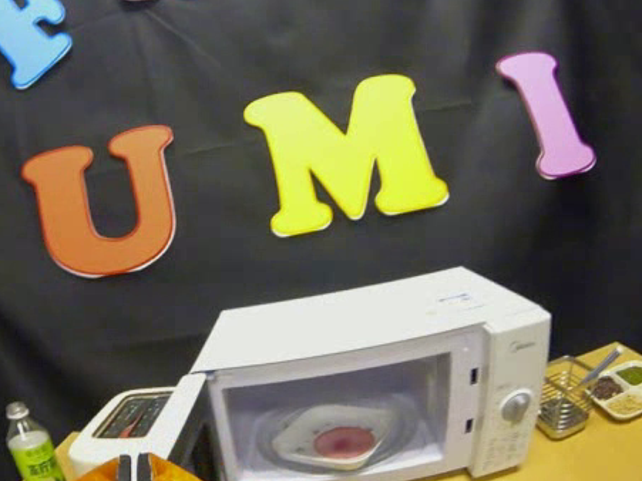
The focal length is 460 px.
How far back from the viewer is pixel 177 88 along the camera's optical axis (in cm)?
75.7

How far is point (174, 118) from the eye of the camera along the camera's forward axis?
2.483ft

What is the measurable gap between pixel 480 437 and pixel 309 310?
0.288 meters

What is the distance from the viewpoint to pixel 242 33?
774 millimetres

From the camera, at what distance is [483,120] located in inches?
32.48

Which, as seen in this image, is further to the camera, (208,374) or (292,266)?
(292,266)

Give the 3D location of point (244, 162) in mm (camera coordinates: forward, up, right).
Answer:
(779, 154, -130)

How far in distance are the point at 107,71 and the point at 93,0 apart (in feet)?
0.651

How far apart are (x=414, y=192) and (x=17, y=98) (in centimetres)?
77.9

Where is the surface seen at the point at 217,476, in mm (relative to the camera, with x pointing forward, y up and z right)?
(431, -293, -92)

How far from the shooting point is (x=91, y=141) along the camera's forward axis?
72.6 centimetres

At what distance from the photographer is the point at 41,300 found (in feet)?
2.288

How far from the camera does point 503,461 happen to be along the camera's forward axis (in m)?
0.459

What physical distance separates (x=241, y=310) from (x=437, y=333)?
30.2cm

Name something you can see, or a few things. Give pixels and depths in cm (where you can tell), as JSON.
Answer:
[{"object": "white plate", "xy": [336, 436], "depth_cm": 55.3}, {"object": "divided snack dish", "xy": [631, 387]}, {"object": "oven door", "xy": [188, 426], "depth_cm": 34.3}, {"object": "clear container", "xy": [567, 404]}, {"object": "white microwave oven", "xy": [380, 379], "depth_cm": 64.7}, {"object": "white toaster", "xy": [131, 420], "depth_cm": 46.6}]

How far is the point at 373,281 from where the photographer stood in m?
0.816

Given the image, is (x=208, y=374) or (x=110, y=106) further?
(x=110, y=106)

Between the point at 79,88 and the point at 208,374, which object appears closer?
the point at 208,374
